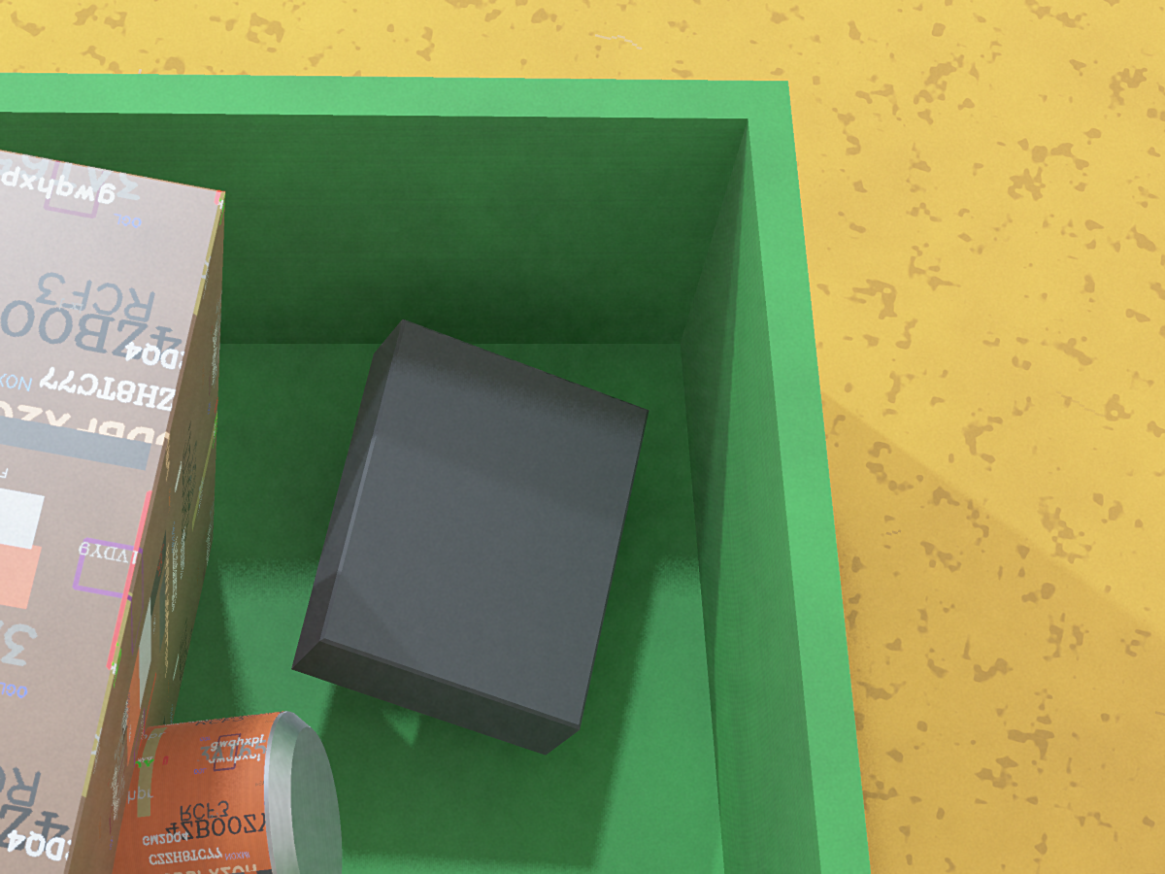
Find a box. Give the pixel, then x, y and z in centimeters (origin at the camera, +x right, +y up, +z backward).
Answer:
[473,540], at (-2.7, -2.6, -81.6)

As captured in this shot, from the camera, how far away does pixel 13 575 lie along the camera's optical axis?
65.6 cm

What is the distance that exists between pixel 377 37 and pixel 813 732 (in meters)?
0.30

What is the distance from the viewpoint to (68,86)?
781 millimetres

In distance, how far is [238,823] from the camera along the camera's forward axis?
0.73 m

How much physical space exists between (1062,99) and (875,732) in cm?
21.0

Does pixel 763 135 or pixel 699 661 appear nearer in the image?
pixel 763 135

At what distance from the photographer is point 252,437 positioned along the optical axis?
87.6 cm

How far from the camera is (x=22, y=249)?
0.69 metres

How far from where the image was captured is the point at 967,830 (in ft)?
2.80

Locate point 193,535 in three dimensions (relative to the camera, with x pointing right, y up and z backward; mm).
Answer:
(-94, -24, -791)

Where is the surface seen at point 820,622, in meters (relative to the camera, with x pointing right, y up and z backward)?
(0.054, -0.042, -0.741)

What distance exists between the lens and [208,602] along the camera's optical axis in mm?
853

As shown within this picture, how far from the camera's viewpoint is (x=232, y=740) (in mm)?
742

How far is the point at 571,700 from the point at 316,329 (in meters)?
0.14

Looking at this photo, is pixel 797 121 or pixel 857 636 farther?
pixel 797 121

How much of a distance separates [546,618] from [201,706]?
95mm

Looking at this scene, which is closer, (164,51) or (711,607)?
(711,607)
